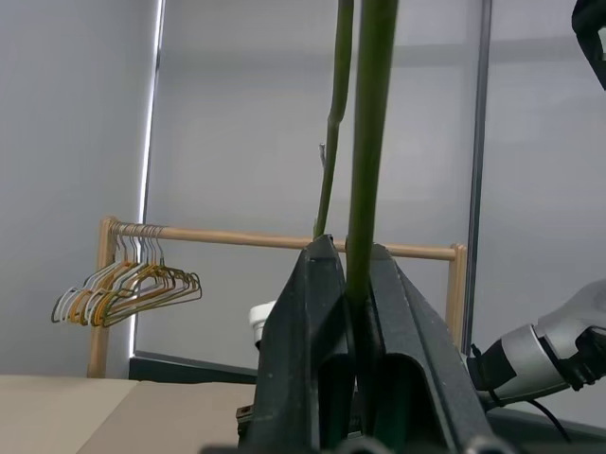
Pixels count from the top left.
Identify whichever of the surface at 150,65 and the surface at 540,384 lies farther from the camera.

The surface at 150,65.

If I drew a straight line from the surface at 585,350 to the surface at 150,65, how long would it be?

Approximately 1.516 metres.

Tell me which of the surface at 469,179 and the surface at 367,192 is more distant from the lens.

The surface at 469,179, it's more distant.

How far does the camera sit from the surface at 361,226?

0.067 metres.

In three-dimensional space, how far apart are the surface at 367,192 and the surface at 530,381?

Just about 0.392 metres.

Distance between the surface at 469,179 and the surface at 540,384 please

Around 1.032 metres, point to point.

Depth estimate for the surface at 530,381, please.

The surface at 530,381 sits about 0.358 metres away.

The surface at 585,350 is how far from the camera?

I'd say 0.331 metres.

